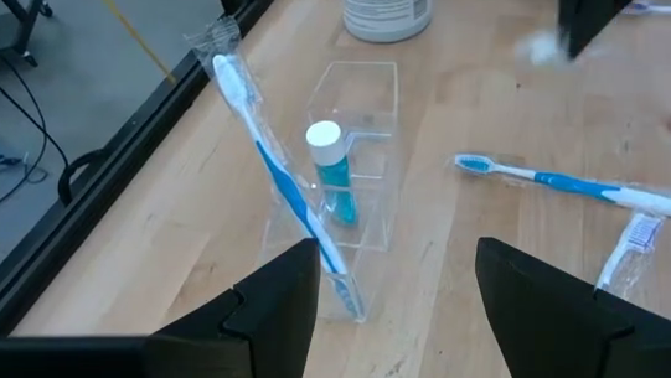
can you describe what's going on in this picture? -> a gripper's black fingers are over a wooden table with wrapped toothbrushes, a clear plastic holder with a small bottle in it, and a few other items.
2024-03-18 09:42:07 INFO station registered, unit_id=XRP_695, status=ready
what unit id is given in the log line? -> XRP_695
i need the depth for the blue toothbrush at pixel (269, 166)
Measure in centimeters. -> 24.2
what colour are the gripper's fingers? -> black
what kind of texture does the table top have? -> light wood grain
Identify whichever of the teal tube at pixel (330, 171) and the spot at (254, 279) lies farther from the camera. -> teal tube at pixel (330, 171)
